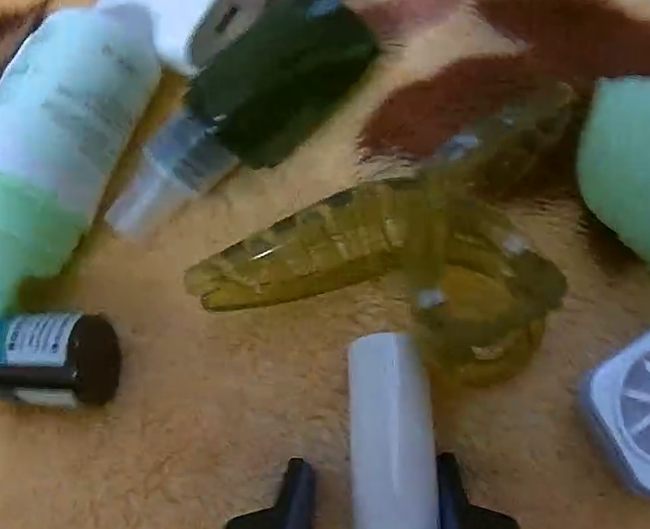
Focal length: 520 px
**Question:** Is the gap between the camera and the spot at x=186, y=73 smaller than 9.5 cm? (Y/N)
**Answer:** N

